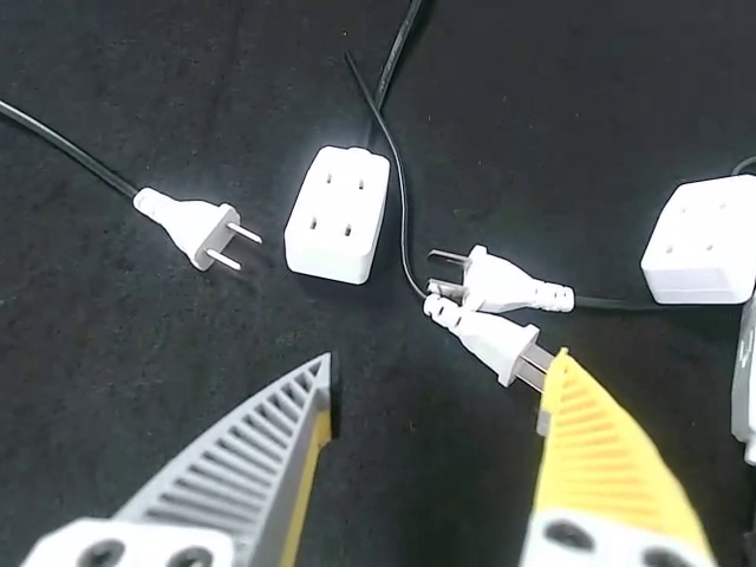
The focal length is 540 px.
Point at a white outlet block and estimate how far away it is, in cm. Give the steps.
Location: (332, 233)
Endpoints: (295, 202), (380, 222)
Apparent size = √((380 − 295)² + (222 − 202)²) = 87 px
True size ≈ 3.0 cm
Depth = focal length × true size ÷ apparent size = 540 × 3.0 ÷ 87 = 18.6 cm
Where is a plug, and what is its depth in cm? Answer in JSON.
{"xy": [201, 227], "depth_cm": 18.9}
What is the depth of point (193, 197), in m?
0.209
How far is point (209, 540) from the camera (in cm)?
7.1
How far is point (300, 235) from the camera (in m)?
0.179
